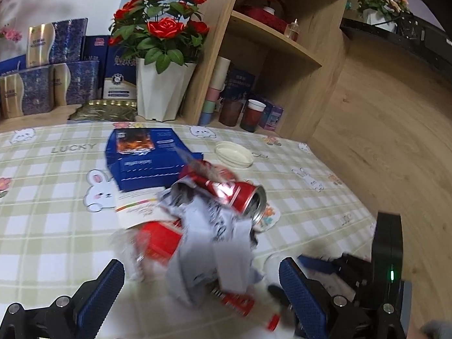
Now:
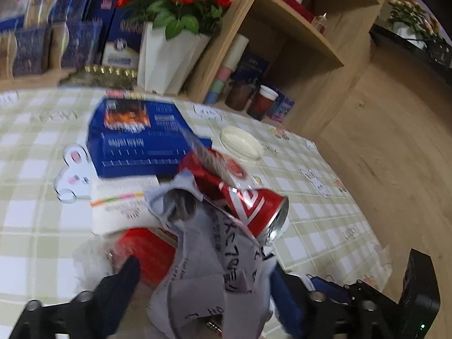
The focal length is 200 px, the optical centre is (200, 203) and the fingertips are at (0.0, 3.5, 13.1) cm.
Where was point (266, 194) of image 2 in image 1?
[241, 184]
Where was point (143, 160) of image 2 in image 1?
[153, 175]
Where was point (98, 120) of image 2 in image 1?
[111, 148]
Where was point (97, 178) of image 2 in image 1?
[118, 192]
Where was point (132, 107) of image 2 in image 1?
[138, 135]
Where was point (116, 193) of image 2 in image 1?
[134, 200]
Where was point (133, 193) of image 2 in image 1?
[148, 198]
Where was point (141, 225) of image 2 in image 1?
[155, 219]
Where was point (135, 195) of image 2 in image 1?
[149, 200]
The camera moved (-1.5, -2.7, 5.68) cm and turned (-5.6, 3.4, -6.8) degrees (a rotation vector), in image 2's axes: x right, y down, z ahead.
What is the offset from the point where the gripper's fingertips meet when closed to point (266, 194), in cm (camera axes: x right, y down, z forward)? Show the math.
Same point in image 1: (241, 184)
Lens distortion: small
Corrected for the turn = (241, 184) rotated by (5.6, -3.4, 6.8) degrees = (232, 169)
Parallax in x = 232 - 266 = -34 px
Pixels from centre = 232 - 200 = 32 px
Depth = (focal length × move right - pixels from centre × move ahead) / parallax = (200 × (-1.5) - 32 × 5.68) / (-34) = (-300 - 181.76) / (-34) = -481.76 / (-34) = 14.2 cm
Right of the camera ≈ 4.9 cm
Down from the camera ≈ -0.7 cm
Offset = (right, down, depth) - fingertips = (4.9, -0.7, 14.2) - (0.0, 3.5, 13.1) = (4.9, -4.2, 1.1) cm
If I closed now, would that point be between the fingertips? no
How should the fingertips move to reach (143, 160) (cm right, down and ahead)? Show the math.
Same point in image 1: (153, 175)
Lens distortion: small
Corrected for the turn = (153, 175) rotated by (5.6, -3.4, 6.8) degrees = (144, 148)
Parallax in y = 148 - 160 = -12 px
Pixels from centre = 148 - 203 = -55 px
Depth = (focal length × move down - pixels from centre × move ahead) / parallax = (200 × (-2.7) - (-55) × 5.68) / (-12) = (-540 - (-312.4)) / (-12) = -227.6 / (-12) = 19.0 cm
Right of the camera ≈ -5.6 cm
Down from the camera ≈ -4.3 cm
Offset = (right, down, depth) - fingertips = (-5.6, -4.3, 19.0) - (0.0, 3.5, 13.1) = (-5.6, -7.8, 5.9) cm
If I closed now, would that point be between the fingertips? no
